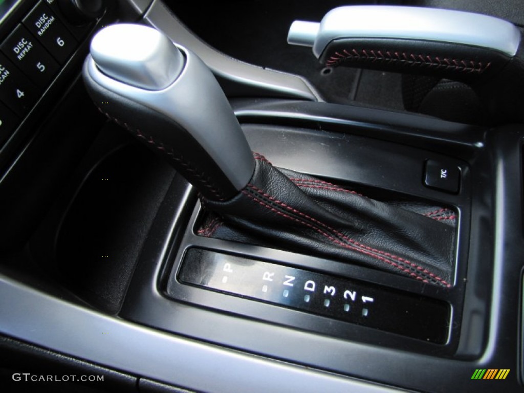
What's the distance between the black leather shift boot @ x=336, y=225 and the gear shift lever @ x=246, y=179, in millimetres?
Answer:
Around 70 mm
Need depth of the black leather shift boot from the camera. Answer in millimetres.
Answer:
Around 406 mm
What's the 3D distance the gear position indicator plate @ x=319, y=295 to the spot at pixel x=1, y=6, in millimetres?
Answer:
Around 235 mm
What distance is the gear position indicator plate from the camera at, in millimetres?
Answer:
Around 399 mm
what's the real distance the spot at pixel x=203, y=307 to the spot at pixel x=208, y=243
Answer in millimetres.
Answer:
Around 41 mm
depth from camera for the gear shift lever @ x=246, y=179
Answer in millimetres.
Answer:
Around 367 mm
